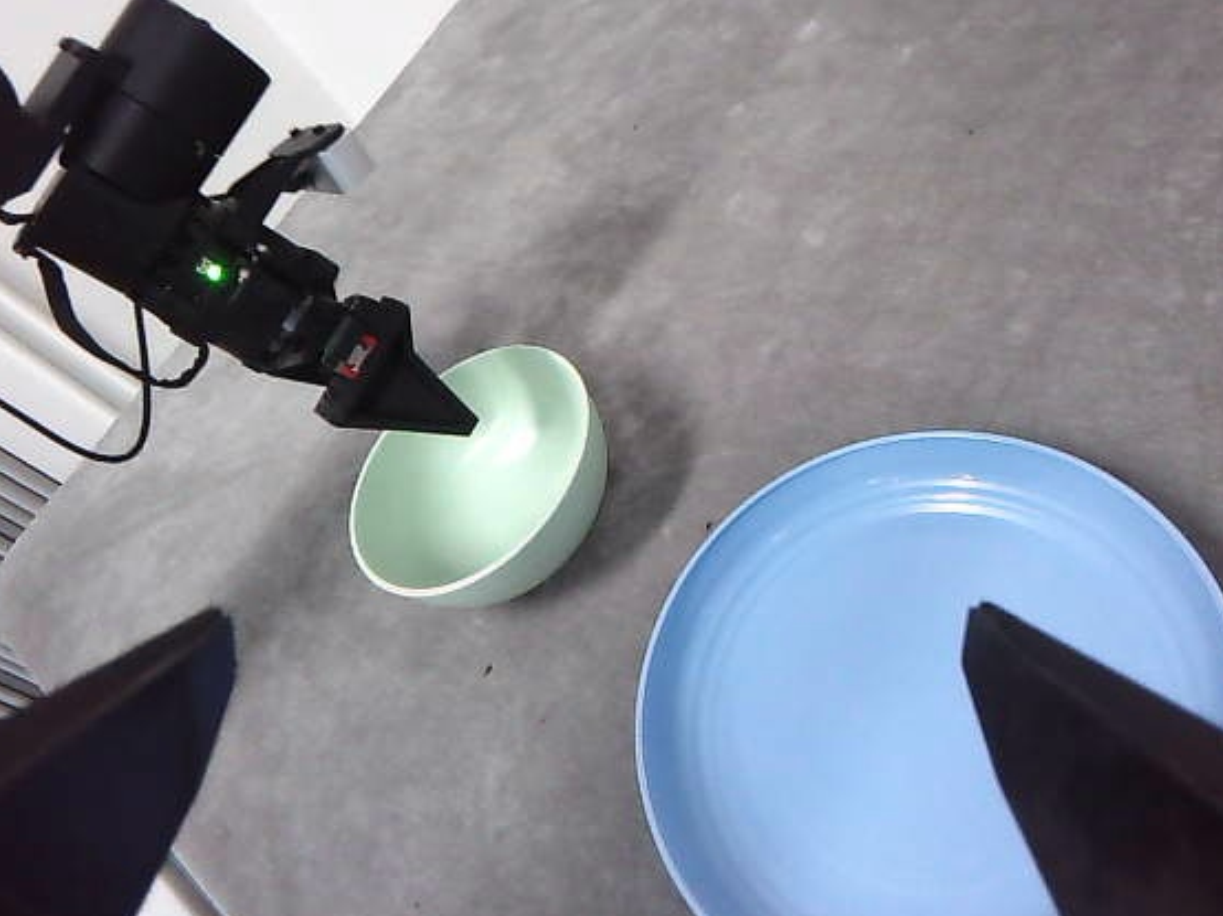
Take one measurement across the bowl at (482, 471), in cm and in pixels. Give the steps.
Physical size ~ 13.3 cm
Opposite edges: (383, 588), (586, 386)
Size in the image = sqrt((586 - 383)**2 + (588 - 386)**2) = 286 px
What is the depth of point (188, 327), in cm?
41.1
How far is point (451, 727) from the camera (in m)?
0.447
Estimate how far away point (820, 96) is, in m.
0.572
